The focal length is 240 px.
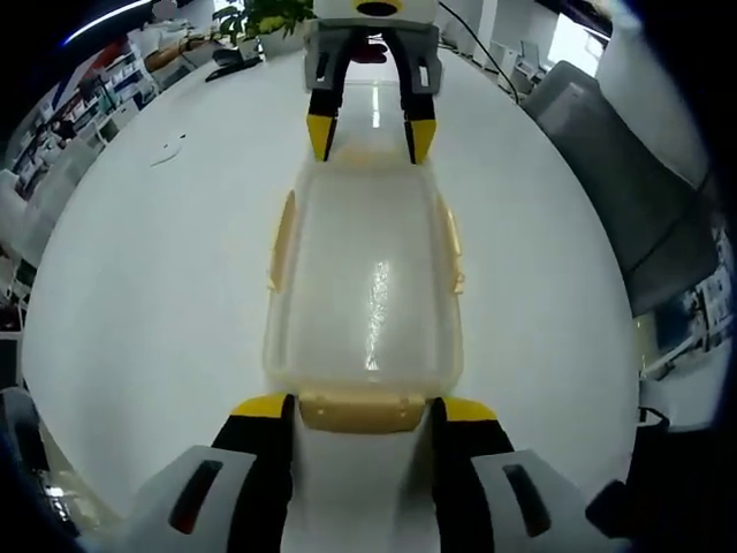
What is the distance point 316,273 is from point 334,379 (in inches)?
2.59

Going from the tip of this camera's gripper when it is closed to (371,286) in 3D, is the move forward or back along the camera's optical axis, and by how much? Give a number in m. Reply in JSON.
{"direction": "forward", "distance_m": 0.025}

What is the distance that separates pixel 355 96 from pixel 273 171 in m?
0.186

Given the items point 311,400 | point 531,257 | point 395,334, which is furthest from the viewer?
point 531,257

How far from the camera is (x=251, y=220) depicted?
0.567 ft

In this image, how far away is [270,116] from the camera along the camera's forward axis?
0.243 m

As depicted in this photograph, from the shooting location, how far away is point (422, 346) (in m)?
0.135

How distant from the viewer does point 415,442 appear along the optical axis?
0.115 m

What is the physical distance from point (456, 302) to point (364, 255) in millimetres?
67

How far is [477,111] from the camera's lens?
0.264 meters

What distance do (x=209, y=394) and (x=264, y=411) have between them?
0.070 metres

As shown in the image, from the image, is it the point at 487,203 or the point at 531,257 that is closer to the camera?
the point at 531,257

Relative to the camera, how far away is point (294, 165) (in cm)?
19.8

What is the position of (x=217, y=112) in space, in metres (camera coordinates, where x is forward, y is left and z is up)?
(0.272, 0.245, 0.288)

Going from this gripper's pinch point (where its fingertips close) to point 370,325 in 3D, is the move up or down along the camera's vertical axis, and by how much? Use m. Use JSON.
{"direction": "up", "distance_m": 0.027}

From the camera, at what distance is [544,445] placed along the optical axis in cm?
10.6

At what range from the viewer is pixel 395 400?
0.348 ft

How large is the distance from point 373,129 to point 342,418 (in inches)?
10.27

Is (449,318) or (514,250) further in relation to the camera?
(514,250)

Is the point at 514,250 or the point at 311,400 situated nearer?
the point at 311,400

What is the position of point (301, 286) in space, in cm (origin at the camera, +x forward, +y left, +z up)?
(14.8, 3.9, 0.0)

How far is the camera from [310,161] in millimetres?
199

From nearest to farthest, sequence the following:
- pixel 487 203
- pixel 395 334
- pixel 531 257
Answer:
pixel 395 334 → pixel 531 257 → pixel 487 203

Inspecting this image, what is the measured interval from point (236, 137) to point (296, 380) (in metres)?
0.280

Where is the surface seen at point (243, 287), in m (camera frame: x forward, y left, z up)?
(0.151, 0.082, -0.001)

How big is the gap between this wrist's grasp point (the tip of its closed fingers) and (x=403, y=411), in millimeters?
31

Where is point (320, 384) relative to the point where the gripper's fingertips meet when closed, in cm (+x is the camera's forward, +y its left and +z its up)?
(0.1, 2.1, -0.4)
